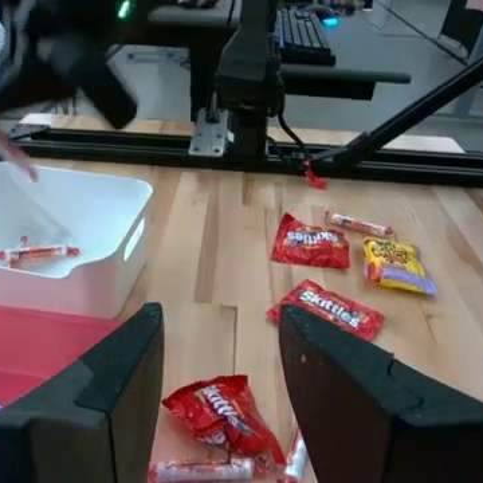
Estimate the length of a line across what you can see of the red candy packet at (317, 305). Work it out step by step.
Real size ≈ 9.2 cm
Endpoints: (282, 299), (382, 317)
Size in the image = √((382 - 282)² + (317 - 299)²) = 102 px
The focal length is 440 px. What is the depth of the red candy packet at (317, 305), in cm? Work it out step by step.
Distance from the camera = focal length · real size / size in the image = 440 · 9.2 / 102 = 39.7 cm
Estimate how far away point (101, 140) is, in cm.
68.8
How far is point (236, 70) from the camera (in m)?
0.545
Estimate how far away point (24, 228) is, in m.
0.492
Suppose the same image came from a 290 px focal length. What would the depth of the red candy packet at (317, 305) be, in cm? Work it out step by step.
Distance from the camera = focal length · real size / size in the image = 290 · 9.2 / 102 = 26.2 cm
